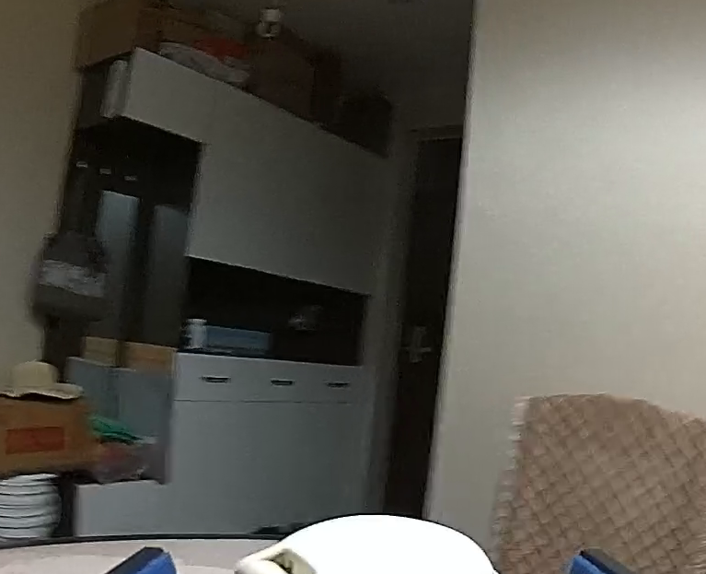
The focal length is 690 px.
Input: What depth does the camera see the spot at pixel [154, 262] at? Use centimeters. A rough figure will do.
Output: Approximately 263 cm.
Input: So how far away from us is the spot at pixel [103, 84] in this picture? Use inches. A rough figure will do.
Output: Looks like 94 in.
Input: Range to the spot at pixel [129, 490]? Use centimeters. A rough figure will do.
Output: Looks like 227 cm.
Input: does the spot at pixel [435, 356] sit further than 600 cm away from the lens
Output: Nope.
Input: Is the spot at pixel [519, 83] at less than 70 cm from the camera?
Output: Nope.
